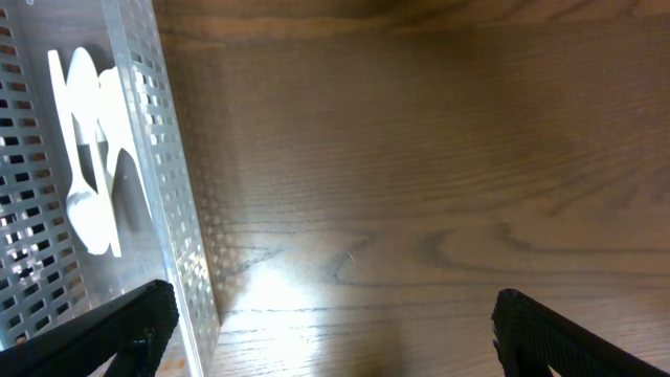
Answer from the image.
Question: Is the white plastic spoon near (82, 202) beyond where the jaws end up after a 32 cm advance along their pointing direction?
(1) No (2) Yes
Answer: 1

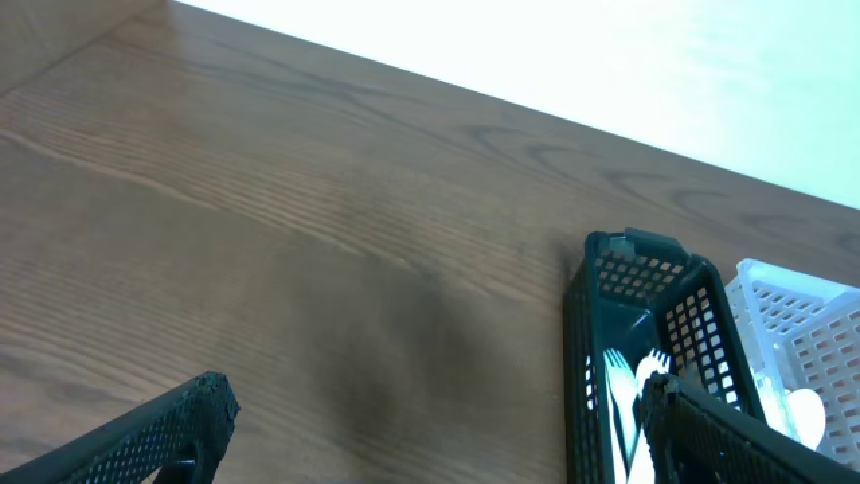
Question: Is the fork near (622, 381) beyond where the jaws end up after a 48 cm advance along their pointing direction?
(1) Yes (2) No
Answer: 2

